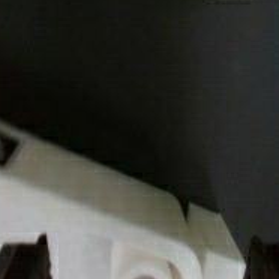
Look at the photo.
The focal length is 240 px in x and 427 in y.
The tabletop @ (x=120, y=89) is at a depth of 12.9 cm.
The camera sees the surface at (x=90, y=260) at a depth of 14.2 cm.
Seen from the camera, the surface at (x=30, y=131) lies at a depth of 12.7 cm.
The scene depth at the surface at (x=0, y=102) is 12.3 cm.
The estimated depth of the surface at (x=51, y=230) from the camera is 13.6 cm.
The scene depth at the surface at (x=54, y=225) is 13.6 cm.
